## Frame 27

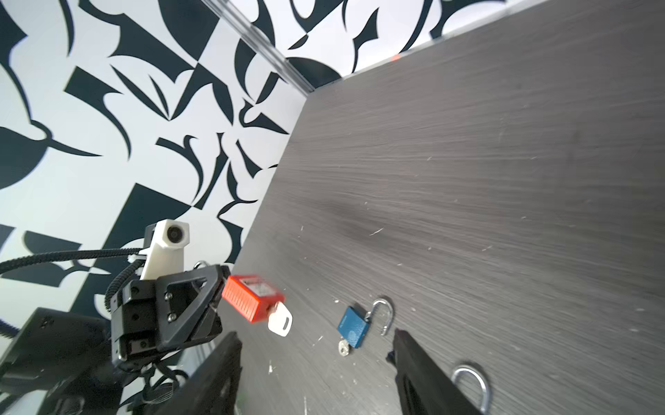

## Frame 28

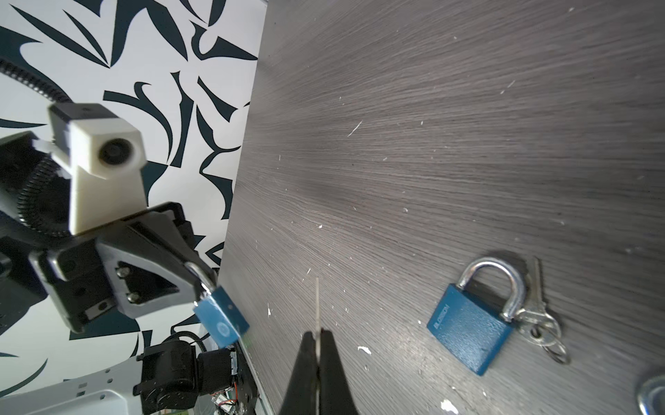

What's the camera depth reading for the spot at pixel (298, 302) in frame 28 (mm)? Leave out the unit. 316
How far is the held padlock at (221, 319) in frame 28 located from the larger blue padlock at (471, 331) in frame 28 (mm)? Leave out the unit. 157
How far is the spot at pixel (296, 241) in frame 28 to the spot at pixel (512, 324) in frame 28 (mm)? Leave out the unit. 254
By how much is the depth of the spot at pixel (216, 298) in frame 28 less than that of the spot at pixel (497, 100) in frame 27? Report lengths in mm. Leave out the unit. 140
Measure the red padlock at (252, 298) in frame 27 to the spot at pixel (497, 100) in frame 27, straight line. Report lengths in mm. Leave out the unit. 363
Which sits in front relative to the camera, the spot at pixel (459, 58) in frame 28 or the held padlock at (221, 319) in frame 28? held padlock at (221, 319) in frame 28
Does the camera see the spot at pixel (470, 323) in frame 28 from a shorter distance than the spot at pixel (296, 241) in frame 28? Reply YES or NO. YES
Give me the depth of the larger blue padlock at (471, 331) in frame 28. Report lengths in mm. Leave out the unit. 140
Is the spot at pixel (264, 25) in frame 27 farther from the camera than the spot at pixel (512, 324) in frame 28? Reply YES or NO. YES
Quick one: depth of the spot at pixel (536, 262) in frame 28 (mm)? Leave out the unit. 130
